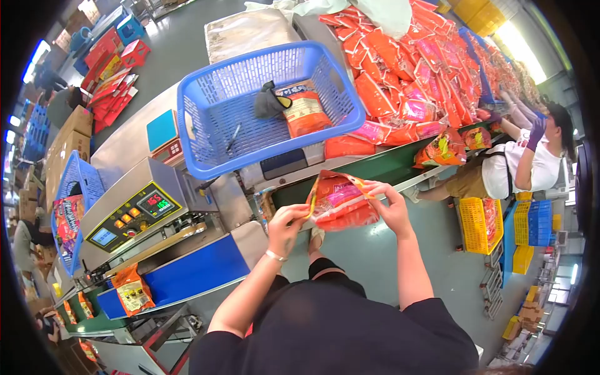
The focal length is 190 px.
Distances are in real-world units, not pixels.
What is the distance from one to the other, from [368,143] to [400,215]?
41.2 centimetres

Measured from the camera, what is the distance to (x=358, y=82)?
64.6 cm

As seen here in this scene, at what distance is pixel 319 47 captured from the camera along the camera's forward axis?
23.19 inches

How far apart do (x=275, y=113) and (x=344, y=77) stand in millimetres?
290

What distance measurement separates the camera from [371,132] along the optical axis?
661 mm

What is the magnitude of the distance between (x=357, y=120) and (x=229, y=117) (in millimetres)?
501

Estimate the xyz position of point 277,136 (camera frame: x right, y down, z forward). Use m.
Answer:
(-0.079, -0.206, 0.721)

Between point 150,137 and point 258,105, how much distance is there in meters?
0.475

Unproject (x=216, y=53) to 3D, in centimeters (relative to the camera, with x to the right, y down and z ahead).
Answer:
(-43.5, -72.0, 75.8)

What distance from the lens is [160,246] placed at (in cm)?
43.6

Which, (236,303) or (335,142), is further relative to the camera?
(335,142)

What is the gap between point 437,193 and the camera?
128.6cm

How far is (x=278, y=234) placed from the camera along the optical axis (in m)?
0.398

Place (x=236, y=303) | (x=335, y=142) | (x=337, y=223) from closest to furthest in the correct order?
(x=236, y=303) < (x=337, y=223) < (x=335, y=142)

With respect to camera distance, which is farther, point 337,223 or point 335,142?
point 335,142

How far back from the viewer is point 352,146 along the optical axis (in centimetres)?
69.6

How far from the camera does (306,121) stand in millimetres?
673

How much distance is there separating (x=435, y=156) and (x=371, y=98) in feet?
1.108

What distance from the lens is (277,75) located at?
2.294 feet

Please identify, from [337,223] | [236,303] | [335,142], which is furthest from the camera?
[335,142]

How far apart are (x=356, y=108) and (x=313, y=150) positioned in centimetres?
25.1

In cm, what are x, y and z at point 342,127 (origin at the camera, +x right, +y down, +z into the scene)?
(13.4, -18.7, 55.0)
